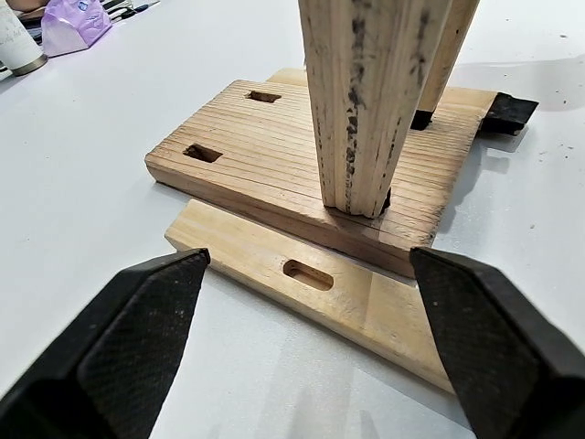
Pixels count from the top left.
<question>between point 505,210 and point 297,299 which is further from camera</question>
<answer>point 505,210</answer>
<question>Is point 559,173 at less than 10 cm from the camera? Yes or no?</question>
<answer>No</answer>
<question>i need the depth for point 280,270
Measure in centimeters. Leave out the unit.</question>
<answer>14.8</answer>
<question>From this vantage point, how far off is point 103,18 in centimeters? Leave out the unit.</question>
<answer>53.3</answer>
<question>So how far away from us is point 330,57 in this picture in centimeters? Leave out the unit.</question>
<answer>8.8</answer>
